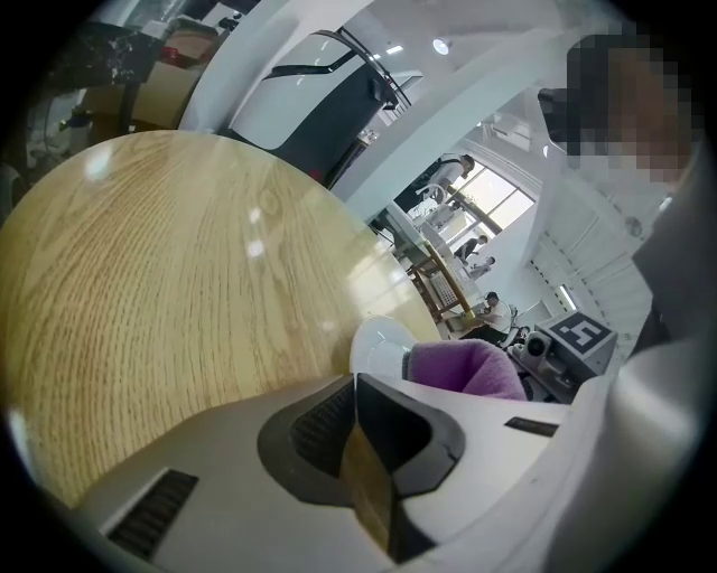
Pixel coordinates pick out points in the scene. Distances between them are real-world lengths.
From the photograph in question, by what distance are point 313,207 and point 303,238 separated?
106 mm

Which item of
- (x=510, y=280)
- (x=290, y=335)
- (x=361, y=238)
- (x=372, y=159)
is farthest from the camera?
(x=510, y=280)

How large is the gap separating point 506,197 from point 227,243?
520.5 cm

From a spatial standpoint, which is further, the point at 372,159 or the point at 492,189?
the point at 492,189

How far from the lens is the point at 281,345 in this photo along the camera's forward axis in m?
0.093

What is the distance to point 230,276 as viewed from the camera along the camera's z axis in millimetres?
91

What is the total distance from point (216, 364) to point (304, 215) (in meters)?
0.204

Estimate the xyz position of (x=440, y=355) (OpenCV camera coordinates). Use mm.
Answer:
(55, 45, 103)

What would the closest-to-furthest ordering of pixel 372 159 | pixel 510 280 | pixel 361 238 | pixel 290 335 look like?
pixel 290 335 → pixel 361 238 → pixel 372 159 → pixel 510 280

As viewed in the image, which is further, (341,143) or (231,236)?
(341,143)

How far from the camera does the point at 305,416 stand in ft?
0.189

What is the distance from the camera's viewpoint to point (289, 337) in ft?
0.329

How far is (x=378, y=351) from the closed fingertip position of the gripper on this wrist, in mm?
49

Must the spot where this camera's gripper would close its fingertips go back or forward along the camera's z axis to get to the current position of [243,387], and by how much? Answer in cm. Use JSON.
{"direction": "back", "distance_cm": 4.5}

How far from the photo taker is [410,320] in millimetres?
261

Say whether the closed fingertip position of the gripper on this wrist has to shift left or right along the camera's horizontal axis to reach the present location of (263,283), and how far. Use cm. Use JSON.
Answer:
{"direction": "left", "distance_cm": 7.4}

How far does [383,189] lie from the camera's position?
72.9 cm

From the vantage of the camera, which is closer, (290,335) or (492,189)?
(290,335)

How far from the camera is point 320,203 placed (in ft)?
0.961

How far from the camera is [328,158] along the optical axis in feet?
2.811

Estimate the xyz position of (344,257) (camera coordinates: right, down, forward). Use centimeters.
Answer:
(-1.9, -4.1, 22.6)

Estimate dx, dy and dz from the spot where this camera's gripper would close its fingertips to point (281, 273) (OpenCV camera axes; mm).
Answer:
(-69, -65, 17)

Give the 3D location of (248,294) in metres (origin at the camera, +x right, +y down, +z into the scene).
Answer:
(-0.069, 0.004, 0.095)

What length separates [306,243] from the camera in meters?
0.178

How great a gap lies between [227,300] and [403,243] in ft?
2.507

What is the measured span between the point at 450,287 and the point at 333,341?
617 mm

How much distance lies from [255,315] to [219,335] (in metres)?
0.025
